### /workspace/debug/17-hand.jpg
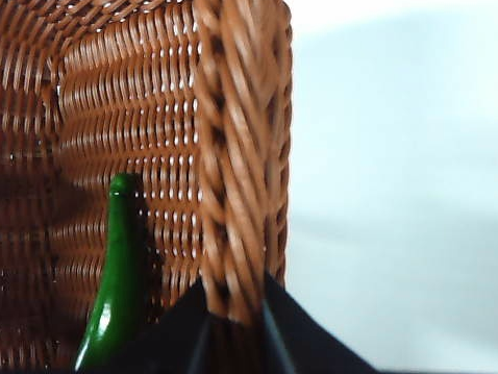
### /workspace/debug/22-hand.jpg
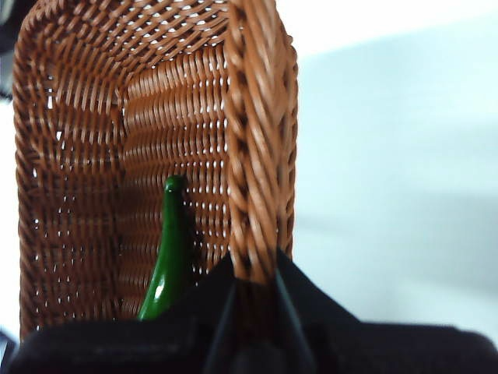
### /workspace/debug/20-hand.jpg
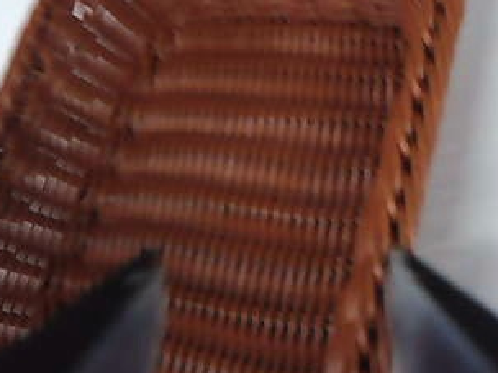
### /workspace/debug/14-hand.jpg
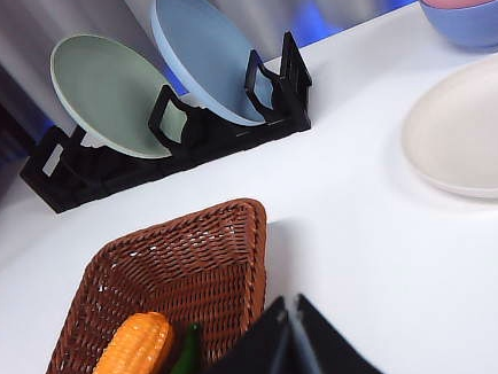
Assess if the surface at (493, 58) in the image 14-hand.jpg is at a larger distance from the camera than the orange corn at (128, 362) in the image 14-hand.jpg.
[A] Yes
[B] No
A
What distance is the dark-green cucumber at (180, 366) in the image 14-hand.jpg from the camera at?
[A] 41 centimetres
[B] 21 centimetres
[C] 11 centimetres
A
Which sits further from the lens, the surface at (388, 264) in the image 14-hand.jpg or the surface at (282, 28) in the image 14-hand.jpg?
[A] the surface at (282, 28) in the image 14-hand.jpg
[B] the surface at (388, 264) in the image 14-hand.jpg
A
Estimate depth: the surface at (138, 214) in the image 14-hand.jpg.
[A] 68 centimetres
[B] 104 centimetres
A
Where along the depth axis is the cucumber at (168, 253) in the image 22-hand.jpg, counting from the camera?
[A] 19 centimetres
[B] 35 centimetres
A
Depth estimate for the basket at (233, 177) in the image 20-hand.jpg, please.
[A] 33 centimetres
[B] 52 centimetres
A
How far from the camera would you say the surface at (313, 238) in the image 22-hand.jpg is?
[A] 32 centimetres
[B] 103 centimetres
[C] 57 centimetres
A
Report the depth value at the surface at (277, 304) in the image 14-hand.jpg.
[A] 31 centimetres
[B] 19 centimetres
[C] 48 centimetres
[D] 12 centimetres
D
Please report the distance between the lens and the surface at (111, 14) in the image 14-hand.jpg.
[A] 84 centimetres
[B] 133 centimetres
A
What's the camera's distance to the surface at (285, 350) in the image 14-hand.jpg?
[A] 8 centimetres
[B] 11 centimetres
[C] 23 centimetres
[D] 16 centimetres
B
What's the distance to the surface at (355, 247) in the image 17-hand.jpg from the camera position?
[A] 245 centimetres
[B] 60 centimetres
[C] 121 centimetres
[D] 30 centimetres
D
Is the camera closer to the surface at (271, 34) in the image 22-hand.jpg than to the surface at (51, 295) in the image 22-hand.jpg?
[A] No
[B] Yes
B
